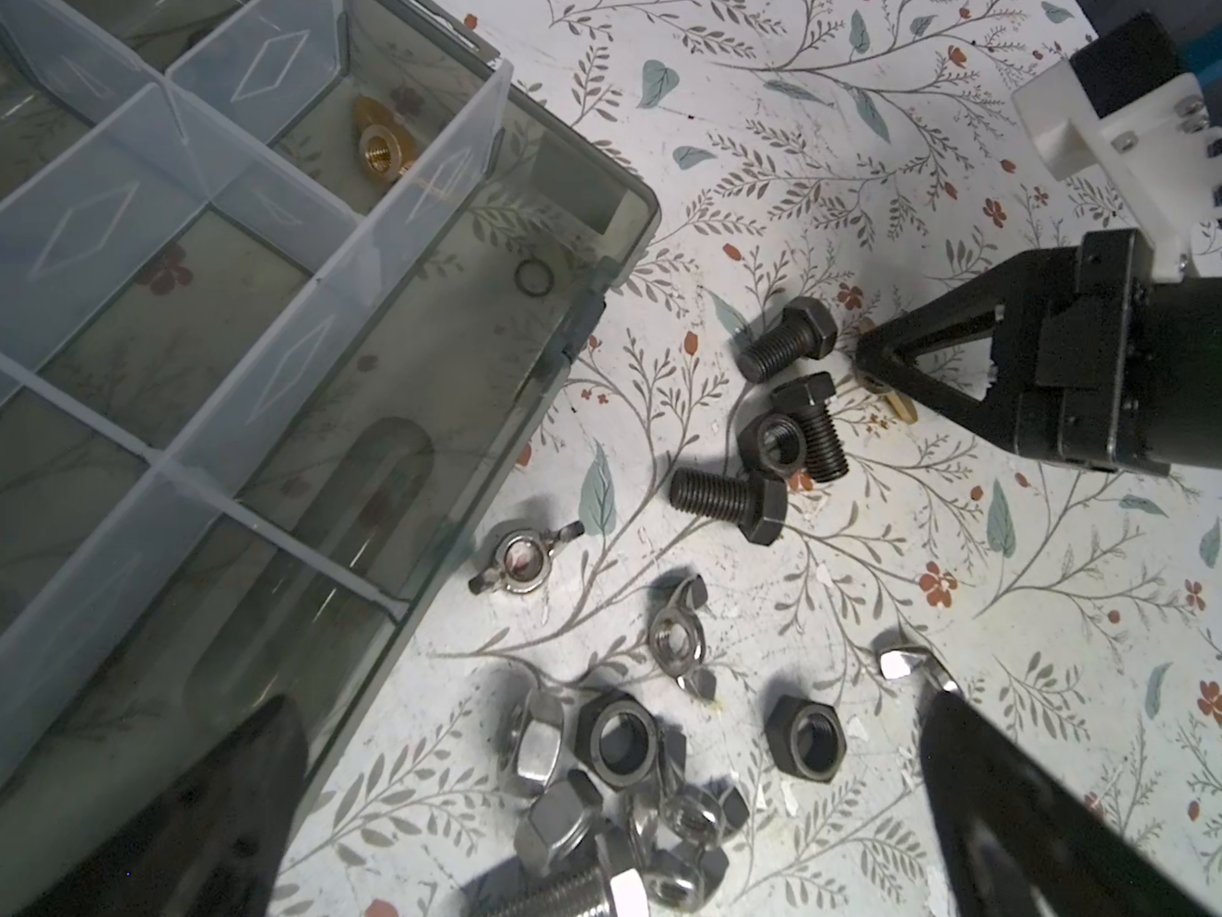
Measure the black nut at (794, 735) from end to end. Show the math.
Physical size ≈ 2.8 cm
Edge pixels: (766, 728), (845, 750)
Size in pixels = √((845 − 766)² + (750 − 728)²) = 82 px
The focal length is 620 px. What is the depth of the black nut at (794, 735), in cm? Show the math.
Distance from the camera = focal length × physical size ÷ size in pixels = 620 × 2.8 ÷ 82 = 21.2 cm
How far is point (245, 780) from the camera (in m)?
0.08
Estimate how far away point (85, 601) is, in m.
0.13
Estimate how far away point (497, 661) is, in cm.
19.8
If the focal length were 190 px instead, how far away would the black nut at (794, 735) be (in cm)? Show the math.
Distance from the camera = focal length × physical size ÷ size in pixels = 190 × 2.8 ÷ 82 = 6.5 cm
